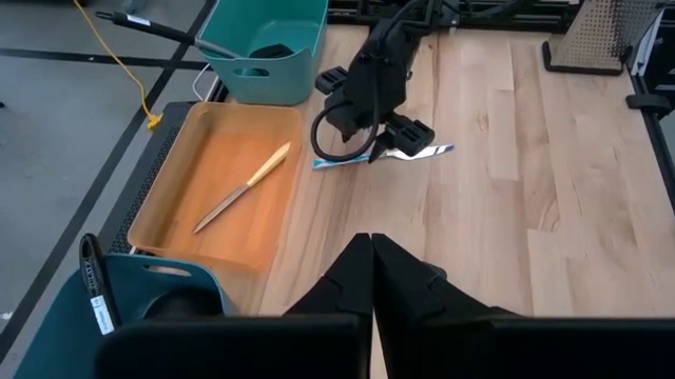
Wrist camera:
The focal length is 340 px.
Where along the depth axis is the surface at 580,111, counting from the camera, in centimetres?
I'd say 56.6cm.
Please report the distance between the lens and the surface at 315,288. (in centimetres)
6.9cm from the camera.
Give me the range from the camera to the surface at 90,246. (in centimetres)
35.9cm, roughly.
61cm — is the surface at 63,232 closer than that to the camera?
No
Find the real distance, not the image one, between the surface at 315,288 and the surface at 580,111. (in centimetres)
Best guess: 66.1cm.
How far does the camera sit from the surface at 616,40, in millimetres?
Its depth is about 558mm.
